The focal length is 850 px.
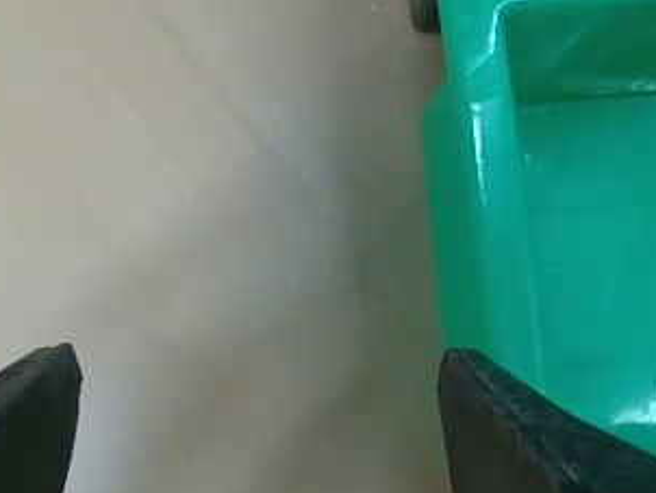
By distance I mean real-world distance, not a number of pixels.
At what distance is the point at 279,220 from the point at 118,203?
42 millimetres

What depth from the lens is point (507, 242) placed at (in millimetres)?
155

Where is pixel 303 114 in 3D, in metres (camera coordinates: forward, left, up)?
(0.225, 0.007, 0.035)

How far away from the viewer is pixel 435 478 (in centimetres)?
22.2

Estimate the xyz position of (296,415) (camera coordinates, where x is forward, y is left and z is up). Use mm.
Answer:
(220, 8, -44)

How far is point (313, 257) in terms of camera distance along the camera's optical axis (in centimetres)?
22.3

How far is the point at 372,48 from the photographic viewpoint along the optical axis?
22.7 cm

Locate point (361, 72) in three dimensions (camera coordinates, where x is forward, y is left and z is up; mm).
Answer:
(227, -9, 46)

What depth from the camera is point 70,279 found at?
217mm

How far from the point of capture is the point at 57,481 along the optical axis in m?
0.134

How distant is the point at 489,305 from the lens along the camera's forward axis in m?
0.154

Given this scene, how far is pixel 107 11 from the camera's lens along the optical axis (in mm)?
222

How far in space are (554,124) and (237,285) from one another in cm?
9.4

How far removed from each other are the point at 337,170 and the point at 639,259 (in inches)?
3.29

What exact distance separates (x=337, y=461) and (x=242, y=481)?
0.083ft

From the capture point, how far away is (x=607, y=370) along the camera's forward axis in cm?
22.6

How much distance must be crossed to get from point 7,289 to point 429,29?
0.424 ft
